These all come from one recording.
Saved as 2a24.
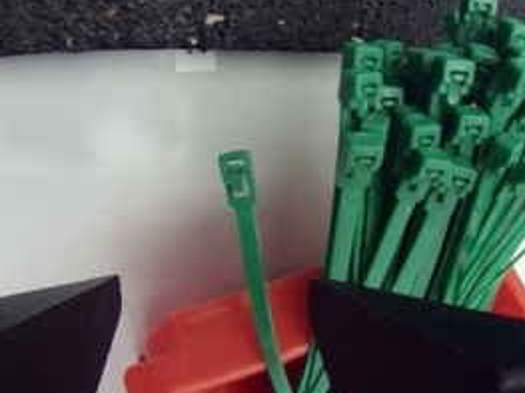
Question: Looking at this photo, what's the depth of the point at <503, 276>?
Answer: 14.9 centimetres or so.

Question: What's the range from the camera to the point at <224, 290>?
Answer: About 20.0 centimetres.

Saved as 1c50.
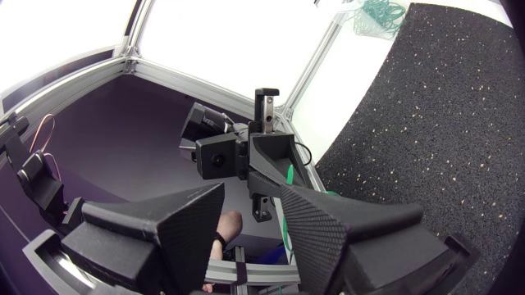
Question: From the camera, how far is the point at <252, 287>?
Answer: Maybe 49.7 centimetres.

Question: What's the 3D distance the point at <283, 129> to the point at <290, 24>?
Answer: Roughly 44.3 centimetres in a straight line.

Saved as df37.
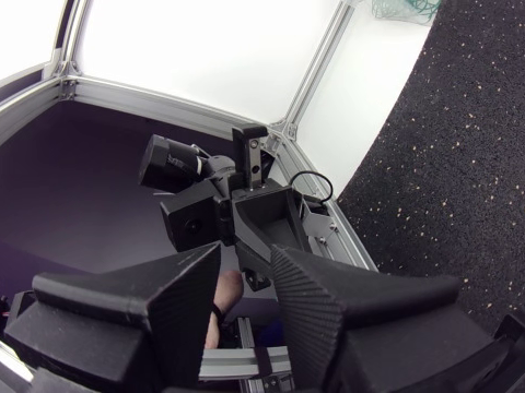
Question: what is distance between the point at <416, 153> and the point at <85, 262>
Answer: The distance is about 154.9 centimetres.

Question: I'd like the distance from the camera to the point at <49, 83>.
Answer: About 42.3 centimetres from the camera.

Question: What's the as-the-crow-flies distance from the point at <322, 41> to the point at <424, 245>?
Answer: It comes to 63.9 centimetres.

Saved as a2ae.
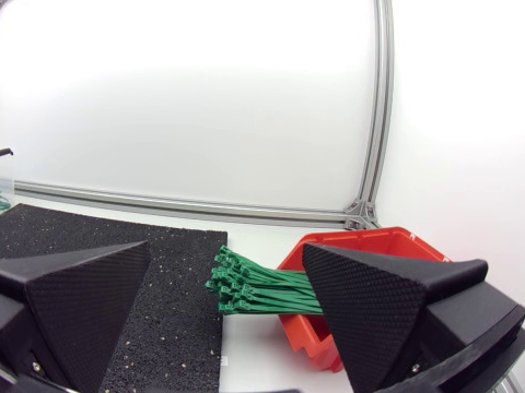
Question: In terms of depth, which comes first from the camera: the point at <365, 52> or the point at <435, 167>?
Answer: The point at <435, 167> is closer to the camera.

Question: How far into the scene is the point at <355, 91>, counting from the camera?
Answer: 58.3 centimetres.

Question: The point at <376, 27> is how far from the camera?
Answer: I'd estimate 51.3 centimetres.

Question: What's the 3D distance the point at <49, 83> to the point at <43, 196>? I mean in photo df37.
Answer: Looks like 128.2 centimetres.

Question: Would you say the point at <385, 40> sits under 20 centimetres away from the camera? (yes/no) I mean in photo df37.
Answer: No

